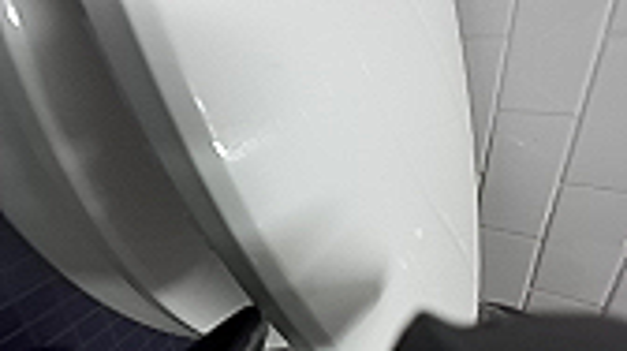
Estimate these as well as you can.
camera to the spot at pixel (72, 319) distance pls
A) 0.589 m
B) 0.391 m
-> A) 0.589 m
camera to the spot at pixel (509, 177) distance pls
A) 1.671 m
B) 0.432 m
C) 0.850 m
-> B) 0.432 m
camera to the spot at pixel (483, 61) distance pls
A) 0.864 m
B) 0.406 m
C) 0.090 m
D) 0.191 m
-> B) 0.406 m
